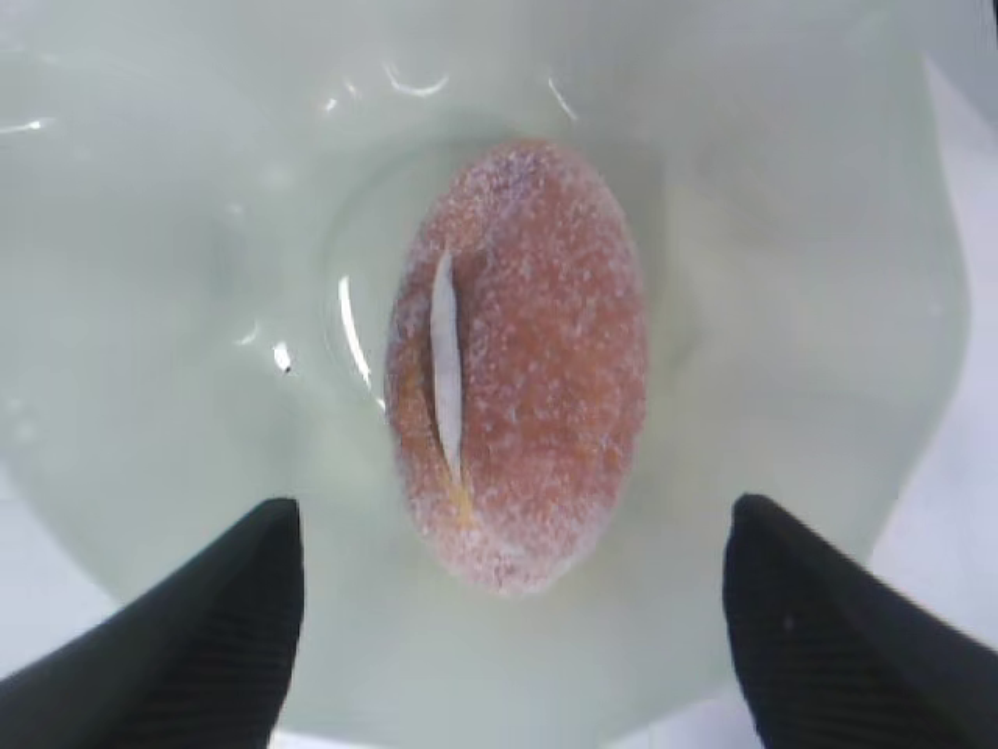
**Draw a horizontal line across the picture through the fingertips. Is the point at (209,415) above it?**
yes

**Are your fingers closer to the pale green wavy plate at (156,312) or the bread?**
bread

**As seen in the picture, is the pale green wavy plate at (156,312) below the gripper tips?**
no

